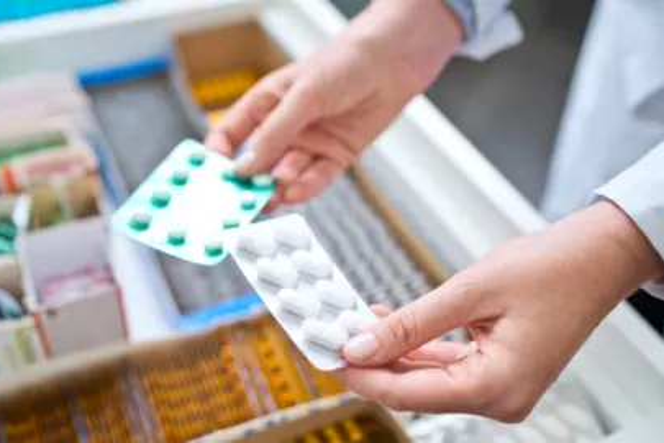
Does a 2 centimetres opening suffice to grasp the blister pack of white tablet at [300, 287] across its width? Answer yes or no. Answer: No.
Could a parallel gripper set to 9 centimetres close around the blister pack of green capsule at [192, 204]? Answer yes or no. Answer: Yes.
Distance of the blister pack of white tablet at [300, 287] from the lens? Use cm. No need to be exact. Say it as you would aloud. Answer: Seventy centimetres.
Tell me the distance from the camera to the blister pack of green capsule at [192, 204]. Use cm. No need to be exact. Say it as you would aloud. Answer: Seventy-six centimetres.
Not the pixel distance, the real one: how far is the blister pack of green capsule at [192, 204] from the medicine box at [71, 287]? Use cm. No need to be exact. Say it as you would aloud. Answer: Fourteen centimetres.
